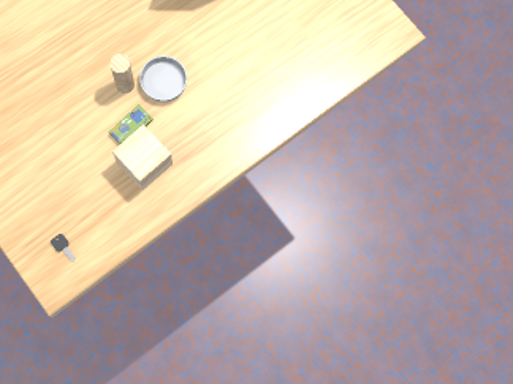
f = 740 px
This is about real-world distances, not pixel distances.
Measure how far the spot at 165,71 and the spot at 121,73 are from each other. 103 mm
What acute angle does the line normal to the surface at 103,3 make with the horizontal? 90°
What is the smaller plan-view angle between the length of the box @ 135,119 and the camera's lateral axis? 45°
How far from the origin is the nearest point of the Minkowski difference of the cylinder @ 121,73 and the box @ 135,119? 27 mm
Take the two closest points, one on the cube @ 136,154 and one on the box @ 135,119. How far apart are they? 9 mm
